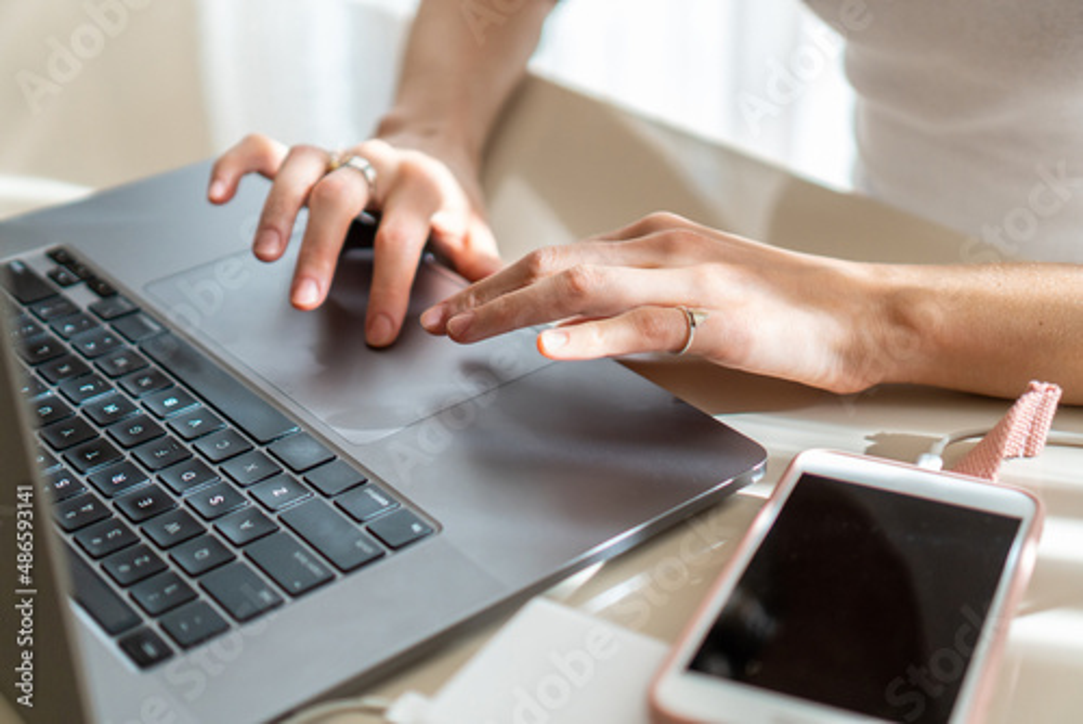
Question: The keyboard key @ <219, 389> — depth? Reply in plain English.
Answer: 673 millimeters or so.

